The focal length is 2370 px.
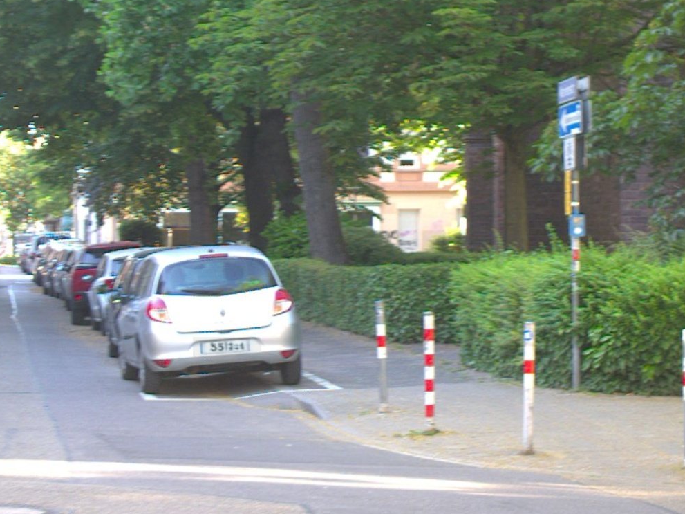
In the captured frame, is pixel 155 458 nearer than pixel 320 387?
Yes

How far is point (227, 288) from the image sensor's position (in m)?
24.2

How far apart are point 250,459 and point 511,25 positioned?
1580 centimetres

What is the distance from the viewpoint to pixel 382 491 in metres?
14.4

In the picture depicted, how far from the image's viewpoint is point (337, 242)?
44220mm

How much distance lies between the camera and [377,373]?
85.0 ft

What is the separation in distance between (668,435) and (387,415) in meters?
3.09

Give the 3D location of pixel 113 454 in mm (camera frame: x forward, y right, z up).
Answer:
(16518, -1605, -1376)

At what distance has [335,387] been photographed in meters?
23.8

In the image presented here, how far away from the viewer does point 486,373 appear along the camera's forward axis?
25256 millimetres

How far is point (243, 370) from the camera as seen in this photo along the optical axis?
975 inches

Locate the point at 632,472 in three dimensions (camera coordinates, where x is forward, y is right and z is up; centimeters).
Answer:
(1675, 203, -150)

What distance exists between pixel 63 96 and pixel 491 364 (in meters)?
38.2

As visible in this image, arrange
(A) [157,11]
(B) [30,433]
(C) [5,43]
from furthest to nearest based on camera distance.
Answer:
(C) [5,43], (A) [157,11], (B) [30,433]

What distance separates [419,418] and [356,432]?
3.51 ft

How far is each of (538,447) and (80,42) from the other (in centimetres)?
3544

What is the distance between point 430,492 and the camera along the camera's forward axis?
570 inches

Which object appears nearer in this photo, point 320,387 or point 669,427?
point 669,427

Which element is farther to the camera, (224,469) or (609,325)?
(609,325)

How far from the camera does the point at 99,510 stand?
42.0 ft

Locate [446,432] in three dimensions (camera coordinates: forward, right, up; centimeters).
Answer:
(1916, 84, -140)

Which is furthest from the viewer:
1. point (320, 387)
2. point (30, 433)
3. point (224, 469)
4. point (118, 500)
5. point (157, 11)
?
point (157, 11)

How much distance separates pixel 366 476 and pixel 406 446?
3.01 meters
